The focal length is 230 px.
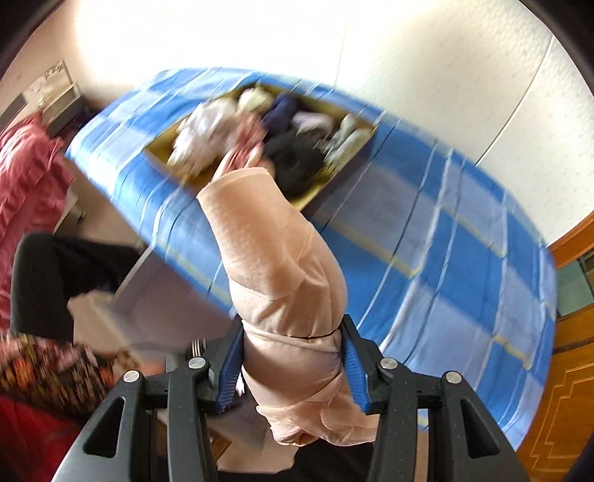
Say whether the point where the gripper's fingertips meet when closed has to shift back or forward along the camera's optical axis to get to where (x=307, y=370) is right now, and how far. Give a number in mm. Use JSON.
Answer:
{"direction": "back", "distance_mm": 34}

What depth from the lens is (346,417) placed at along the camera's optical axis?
0.100 m

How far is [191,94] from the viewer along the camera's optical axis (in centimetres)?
45.0

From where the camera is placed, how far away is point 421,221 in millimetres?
328

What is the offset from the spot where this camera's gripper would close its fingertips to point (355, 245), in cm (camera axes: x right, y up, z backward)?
(8.0, 4.9, -17.6)

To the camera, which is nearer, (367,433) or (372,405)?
(372,405)

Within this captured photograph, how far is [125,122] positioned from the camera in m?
0.413

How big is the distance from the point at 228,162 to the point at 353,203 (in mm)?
192

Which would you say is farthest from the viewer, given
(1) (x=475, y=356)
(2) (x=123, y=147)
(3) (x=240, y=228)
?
(2) (x=123, y=147)

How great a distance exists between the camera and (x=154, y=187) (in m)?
0.322

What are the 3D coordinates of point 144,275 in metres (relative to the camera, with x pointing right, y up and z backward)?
(-0.382, -0.052, -0.484)

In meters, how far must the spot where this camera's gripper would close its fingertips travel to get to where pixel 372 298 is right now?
0.178

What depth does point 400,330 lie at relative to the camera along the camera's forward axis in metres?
0.262

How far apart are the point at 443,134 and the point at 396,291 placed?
423 millimetres

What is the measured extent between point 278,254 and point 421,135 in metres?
0.527

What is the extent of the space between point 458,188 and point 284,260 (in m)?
0.458

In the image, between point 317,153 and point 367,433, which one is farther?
point 317,153

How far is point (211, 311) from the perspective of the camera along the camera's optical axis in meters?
0.514

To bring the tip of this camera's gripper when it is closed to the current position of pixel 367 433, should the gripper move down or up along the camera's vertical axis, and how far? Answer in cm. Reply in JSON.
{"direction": "down", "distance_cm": 6.8}

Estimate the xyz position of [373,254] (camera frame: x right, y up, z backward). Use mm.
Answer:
(106, 1, -301)

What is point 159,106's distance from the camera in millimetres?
433

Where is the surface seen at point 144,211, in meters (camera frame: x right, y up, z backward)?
(-0.250, 0.073, -0.315)

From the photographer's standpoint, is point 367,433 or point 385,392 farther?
point 367,433

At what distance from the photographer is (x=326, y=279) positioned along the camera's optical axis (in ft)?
0.328

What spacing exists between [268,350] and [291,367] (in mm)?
13

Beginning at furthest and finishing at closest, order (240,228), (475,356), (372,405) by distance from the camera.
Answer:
(475,356) → (240,228) → (372,405)

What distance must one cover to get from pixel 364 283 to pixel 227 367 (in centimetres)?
23.9
